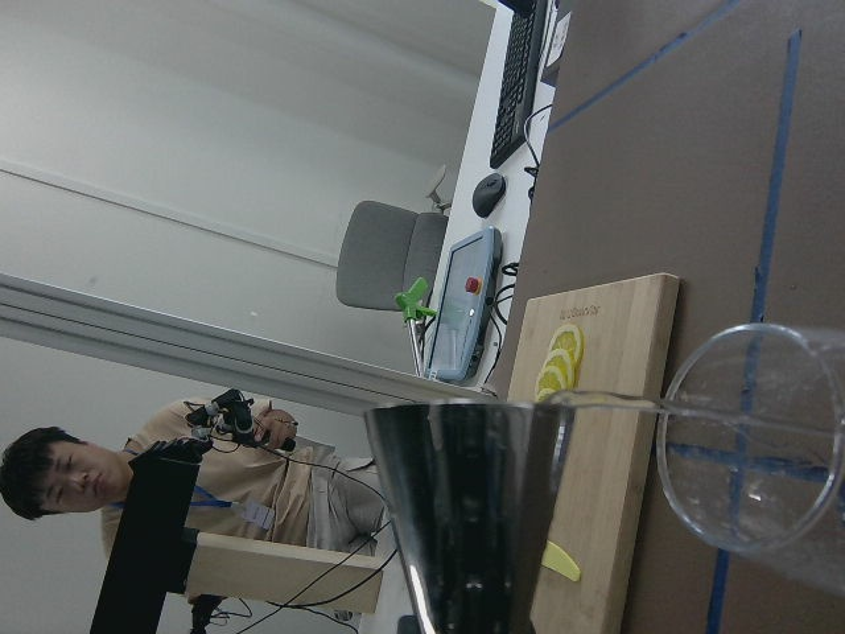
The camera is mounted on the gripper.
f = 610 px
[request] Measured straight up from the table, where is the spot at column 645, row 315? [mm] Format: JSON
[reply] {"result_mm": 16}
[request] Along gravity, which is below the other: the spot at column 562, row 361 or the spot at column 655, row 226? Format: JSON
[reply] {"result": "spot at column 655, row 226"}
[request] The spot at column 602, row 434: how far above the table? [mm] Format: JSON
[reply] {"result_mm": 16}
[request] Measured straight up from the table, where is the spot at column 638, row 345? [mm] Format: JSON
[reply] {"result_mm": 16}
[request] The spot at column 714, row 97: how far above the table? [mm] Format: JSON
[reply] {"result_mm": 0}
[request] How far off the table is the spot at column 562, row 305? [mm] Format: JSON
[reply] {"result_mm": 16}
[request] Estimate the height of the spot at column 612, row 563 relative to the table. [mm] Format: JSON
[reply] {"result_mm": 15}
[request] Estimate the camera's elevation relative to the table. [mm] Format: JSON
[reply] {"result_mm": 336}
